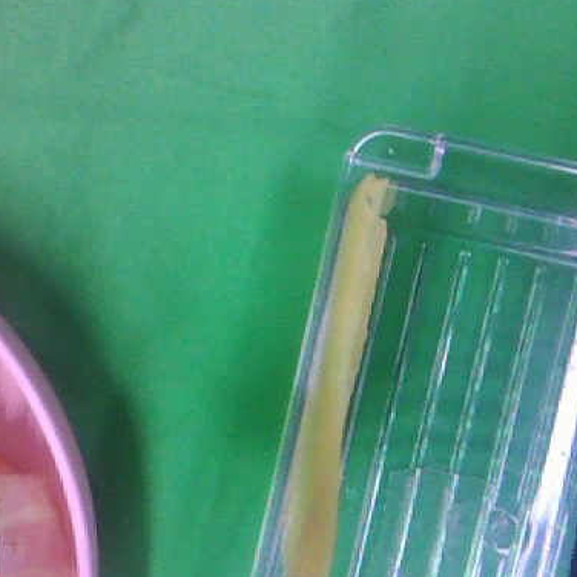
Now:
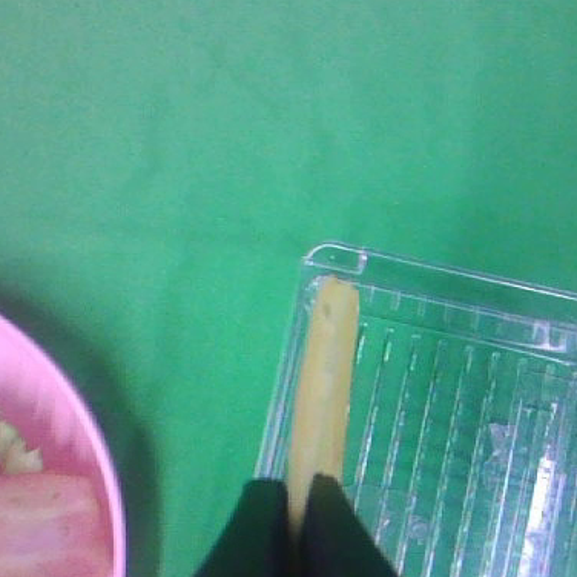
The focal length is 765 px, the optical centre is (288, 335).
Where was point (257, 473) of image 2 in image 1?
[279, 458]
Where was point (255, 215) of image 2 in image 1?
[273, 89]
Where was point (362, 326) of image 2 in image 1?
[426, 247]
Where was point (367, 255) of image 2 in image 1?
[443, 147]
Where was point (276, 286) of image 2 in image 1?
[305, 193]
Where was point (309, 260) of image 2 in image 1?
[355, 156]
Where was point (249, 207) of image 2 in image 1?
[264, 77]
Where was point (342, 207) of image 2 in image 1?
[401, 75]
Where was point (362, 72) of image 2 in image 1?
out of view
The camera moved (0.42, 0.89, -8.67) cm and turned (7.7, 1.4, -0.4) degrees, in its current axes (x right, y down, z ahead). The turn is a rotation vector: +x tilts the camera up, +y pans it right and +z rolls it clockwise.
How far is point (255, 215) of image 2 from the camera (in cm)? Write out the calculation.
Same point in image 1: (273, 89)
Lens distortion: small
Corrected for the turn = (273, 89) rotated by (-7.7, -1.4, 0.4) degrees = (256, 198)
Parallax in y = 198 - 215 = -17 px
Pixels from centre = 198 - 335 = -137 px
Depth = (focal length * move down - pixels from centre * move ahead) / parallax = (765 * 0.89 - (-137) * (-8.67)) / (-17) = (680.85 - 1187.79) / (-17) = -506.94 / (-17) = 29.8 cm
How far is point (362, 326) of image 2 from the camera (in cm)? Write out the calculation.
Same point in image 1: (426, 247)
Lens distortion: small
Corrected for the turn = (426, 247) rotated by (-7.7, -1.4, 0.4) degrees = (406, 351)
Parallax in x = 406 - 362 = 44 px
Pixels from centre = 406 - 288 = 118 px
Depth = (focal length * move right - pixels from centre * move ahead) / parallax = (765 * 0.42 - 118 * (-8.67)) / 44 = (321.3 - (-1023.06)) / 44 = 1344.36 / 44 = 30.6 cm
